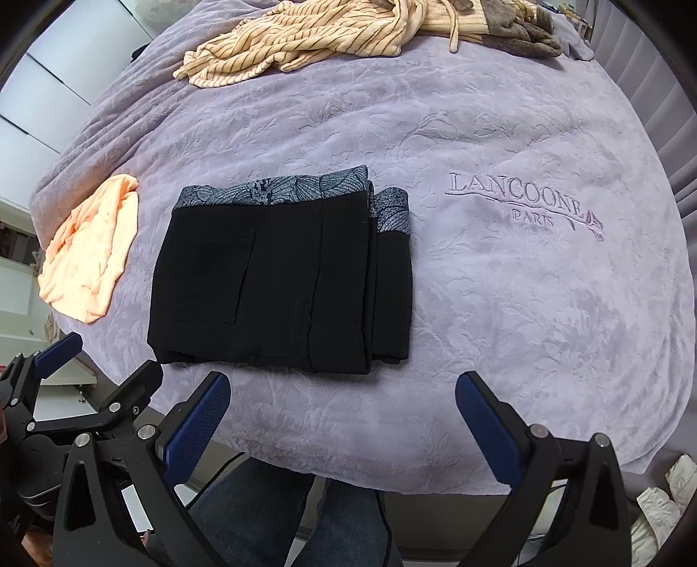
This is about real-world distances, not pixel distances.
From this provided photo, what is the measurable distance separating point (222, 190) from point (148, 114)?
0.466 meters

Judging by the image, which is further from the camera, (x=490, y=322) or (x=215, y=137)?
(x=215, y=137)

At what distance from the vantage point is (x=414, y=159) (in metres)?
0.286

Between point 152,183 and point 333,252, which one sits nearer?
point 333,252

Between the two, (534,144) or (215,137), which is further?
(215,137)

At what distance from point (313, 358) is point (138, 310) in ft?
1.035

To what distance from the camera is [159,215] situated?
347mm

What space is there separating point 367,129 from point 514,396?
0.356 metres

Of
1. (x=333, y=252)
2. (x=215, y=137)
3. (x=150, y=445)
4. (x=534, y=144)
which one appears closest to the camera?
(x=150, y=445)

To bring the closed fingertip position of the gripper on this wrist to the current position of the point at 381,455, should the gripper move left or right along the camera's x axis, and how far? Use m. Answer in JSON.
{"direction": "right", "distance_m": 0.035}

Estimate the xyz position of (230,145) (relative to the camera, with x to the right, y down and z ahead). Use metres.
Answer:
(-0.181, -0.237, 0.348)

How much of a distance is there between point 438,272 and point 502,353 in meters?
0.103

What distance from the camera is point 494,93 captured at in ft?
0.907

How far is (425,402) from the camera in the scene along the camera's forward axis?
234 mm

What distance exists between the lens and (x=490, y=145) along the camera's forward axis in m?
0.274

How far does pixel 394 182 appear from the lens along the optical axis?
11.27 inches

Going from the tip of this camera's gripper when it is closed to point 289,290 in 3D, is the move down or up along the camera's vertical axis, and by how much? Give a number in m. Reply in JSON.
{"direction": "up", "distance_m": 0.041}

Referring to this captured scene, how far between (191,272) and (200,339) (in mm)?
71

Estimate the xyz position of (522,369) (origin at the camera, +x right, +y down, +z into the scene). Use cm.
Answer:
(17.3, 7.1, 21.5)

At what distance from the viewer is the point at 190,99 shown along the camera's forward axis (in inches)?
16.08

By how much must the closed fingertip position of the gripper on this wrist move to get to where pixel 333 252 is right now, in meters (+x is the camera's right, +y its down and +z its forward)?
(-0.011, -0.072, 0.088)

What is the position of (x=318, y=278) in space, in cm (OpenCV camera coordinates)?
(-2.2, -1.4, 21.5)

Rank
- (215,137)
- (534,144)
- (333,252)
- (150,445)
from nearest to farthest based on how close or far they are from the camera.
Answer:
(150,445) < (333,252) < (534,144) < (215,137)

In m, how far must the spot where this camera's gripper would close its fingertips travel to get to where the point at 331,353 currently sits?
0.067

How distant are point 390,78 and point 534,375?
0.455 metres

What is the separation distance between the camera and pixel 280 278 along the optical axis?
223 millimetres

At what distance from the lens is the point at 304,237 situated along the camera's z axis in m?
0.227
